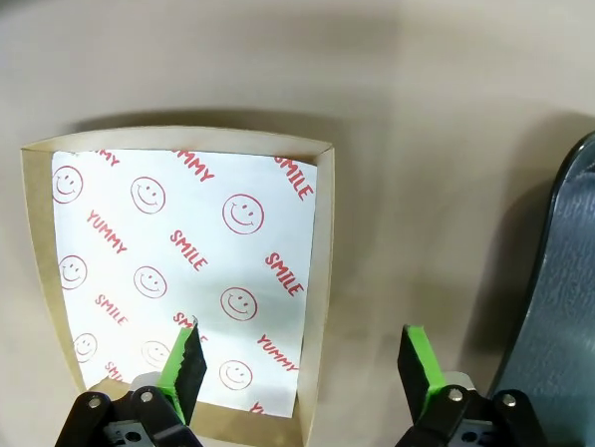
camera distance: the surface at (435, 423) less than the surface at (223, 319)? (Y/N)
Y
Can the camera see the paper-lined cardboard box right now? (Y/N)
Y
